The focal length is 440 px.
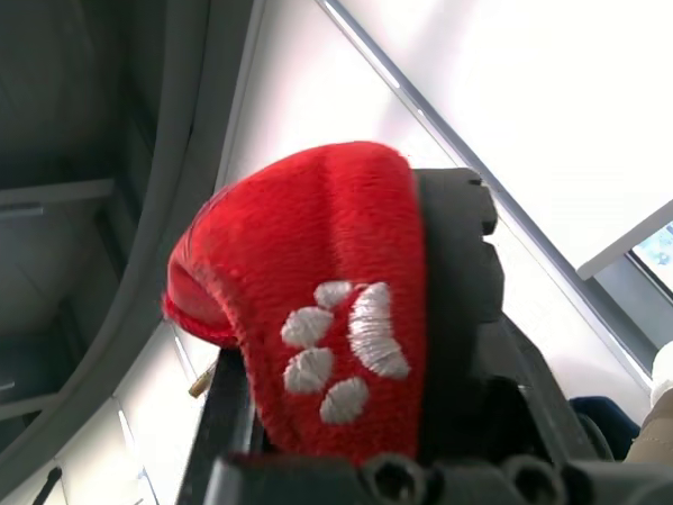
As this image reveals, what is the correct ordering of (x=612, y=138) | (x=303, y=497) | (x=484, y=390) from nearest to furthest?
(x=303, y=497) → (x=484, y=390) → (x=612, y=138)

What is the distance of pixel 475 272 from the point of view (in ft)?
0.212

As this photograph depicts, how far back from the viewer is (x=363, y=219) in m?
0.061

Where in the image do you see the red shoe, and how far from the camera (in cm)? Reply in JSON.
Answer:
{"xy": [303, 248], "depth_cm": 6.1}

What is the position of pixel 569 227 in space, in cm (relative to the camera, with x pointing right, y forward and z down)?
(47.7, 90.2, -5.1)

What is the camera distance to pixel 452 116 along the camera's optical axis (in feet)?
3.288

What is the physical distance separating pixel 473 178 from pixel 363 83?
3.963 feet

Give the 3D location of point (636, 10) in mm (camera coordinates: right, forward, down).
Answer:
(480, 695, -386)

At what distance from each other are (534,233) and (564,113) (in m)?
0.255

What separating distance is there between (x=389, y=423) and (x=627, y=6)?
89.6cm

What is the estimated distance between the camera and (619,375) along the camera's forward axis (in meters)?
0.911

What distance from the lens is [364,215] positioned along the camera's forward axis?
0.200ft

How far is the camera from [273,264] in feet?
0.197

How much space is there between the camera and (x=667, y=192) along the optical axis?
75.9 cm

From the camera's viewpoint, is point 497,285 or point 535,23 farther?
point 535,23

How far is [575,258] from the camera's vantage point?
914mm

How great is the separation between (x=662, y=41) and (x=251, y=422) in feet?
2.935

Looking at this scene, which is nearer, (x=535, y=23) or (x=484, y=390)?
(x=484, y=390)
